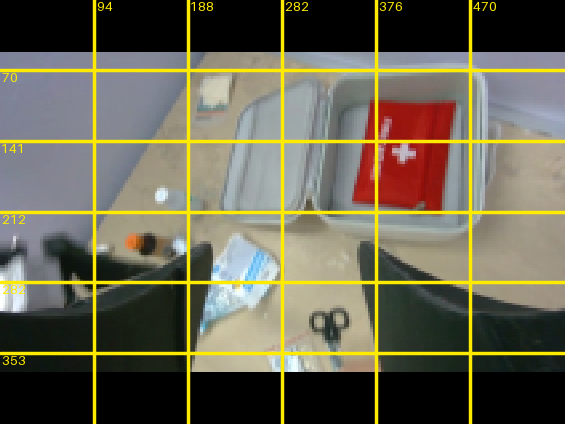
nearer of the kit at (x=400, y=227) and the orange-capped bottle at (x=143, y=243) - the kit
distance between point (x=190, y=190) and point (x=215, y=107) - 19.9 centimeters
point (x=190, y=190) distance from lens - 63.0 centimeters
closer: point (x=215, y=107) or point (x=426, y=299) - point (x=426, y=299)
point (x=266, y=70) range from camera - 64.2 centimeters
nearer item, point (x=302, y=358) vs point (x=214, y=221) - point (x=302, y=358)
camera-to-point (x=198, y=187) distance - 62.4 centimeters
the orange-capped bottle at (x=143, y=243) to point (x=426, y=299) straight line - 55.2 centimeters
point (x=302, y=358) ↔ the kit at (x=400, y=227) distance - 26.4 centimeters
